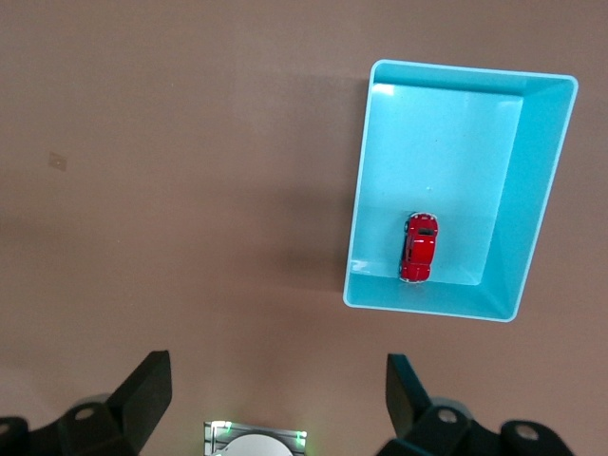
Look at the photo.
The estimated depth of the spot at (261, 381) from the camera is 67 cm.
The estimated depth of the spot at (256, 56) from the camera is 53 cm.
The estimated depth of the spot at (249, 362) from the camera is 66 cm.
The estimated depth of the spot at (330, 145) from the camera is 56 cm.
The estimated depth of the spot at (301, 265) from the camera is 61 cm.
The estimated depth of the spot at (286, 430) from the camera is 70 cm.
